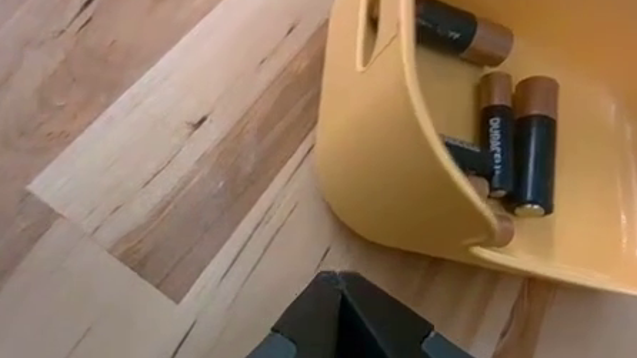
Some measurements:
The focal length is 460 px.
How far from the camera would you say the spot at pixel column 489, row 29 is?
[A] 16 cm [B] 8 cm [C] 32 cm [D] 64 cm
[A]
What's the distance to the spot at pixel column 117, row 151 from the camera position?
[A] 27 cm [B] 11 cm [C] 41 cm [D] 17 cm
[B]
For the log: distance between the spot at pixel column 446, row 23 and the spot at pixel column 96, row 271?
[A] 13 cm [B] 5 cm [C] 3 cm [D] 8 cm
[A]
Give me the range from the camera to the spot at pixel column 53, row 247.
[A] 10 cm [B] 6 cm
[A]
